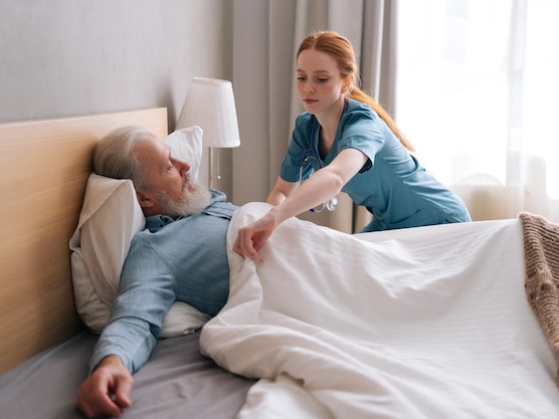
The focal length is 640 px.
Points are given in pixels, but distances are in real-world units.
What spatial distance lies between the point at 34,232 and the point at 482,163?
6.90 feet

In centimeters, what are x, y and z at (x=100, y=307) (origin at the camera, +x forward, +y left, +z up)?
(153, 43, -23)

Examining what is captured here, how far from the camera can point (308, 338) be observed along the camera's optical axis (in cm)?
119

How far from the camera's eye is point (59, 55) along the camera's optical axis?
62.9 inches

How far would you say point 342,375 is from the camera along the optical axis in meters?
1.09

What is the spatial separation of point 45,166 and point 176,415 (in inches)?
26.0

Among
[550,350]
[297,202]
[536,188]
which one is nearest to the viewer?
[550,350]

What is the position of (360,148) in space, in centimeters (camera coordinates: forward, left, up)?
(168, -21, 16)

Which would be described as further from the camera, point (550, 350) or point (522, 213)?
point (522, 213)

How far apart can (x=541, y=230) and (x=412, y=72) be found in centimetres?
159

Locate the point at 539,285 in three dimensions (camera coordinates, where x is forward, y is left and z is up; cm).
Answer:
(133, -54, -16)

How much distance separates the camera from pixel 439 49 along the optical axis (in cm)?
289

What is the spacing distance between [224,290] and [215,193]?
449mm

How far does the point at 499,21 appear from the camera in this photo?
278 cm

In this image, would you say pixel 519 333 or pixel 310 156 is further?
pixel 310 156

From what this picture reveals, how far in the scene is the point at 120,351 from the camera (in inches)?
48.8

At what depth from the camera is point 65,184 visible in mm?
1529

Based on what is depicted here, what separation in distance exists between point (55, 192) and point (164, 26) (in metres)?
0.99

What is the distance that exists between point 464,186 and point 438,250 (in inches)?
54.7

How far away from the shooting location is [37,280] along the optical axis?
1418 mm

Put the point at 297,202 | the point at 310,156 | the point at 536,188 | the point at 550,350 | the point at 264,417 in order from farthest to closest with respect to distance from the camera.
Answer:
1. the point at 536,188
2. the point at 310,156
3. the point at 297,202
4. the point at 550,350
5. the point at 264,417

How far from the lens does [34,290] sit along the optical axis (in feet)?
4.63
